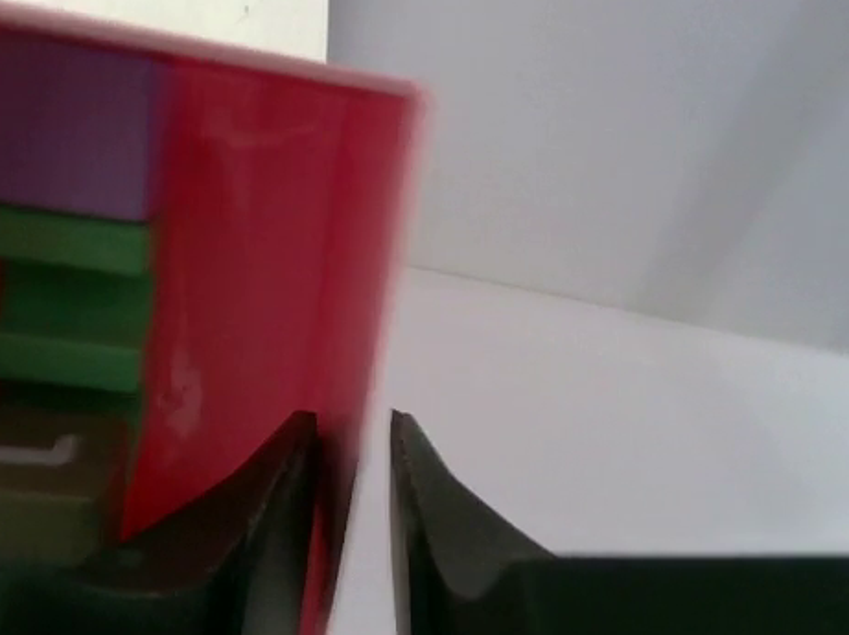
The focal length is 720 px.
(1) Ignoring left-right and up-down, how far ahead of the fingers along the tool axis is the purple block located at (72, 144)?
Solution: 17 mm
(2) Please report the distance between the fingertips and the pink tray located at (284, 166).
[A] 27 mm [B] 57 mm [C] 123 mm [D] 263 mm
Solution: [B] 57 mm
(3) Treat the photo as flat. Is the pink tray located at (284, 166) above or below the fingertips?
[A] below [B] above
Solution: [B] above
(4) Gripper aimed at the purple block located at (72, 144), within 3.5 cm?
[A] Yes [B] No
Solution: [B] No
